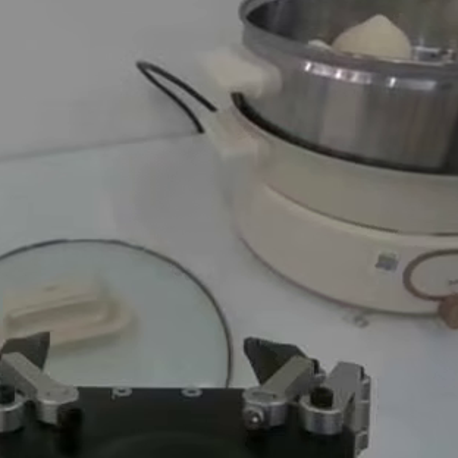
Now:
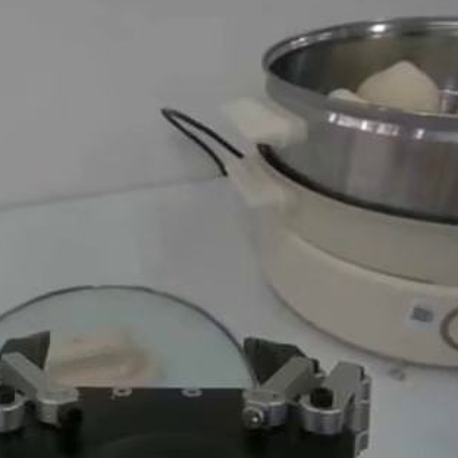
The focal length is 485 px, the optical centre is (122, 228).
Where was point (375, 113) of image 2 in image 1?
[349, 61]
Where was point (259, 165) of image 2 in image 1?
[233, 116]
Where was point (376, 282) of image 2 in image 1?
[344, 232]
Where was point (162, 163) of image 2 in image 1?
[136, 119]
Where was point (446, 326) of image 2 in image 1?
[409, 274]
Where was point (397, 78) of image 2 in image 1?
[371, 31]
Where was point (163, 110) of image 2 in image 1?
[139, 64]
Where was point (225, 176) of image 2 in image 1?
[200, 132]
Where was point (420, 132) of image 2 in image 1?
[392, 80]
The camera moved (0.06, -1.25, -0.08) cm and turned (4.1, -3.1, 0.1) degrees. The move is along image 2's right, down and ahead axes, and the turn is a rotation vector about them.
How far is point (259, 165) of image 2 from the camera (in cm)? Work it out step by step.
In image 1: (233, 116)
Lens distortion: small
Corrected for the turn = (233, 116) rotated by (-4.1, 3.1, -0.1) degrees = (259, 151)
Disparity in y = 151 - 165 = -14 px
Pixels from centre = 151 - 228 = -77 px
Depth = (focal length × move down - pixels from centre × move ahead) / disparity = (485 × (-1.25) - (-77) × (-0.08)) / (-14) = (-606.25 - 6.16) / (-14) = -612.41 / (-14) = 43.7 cm
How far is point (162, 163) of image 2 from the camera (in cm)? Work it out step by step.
In image 1: (136, 119)
Lens distortion: small
Corrected for the turn = (136, 119) rotated by (-4.1, 3.1, -0.1) degrees = (162, 155)
Disparity in y = 155 - 163 = -8 px, too small to triangulate
Estimated depth ≈ 69.1 cm
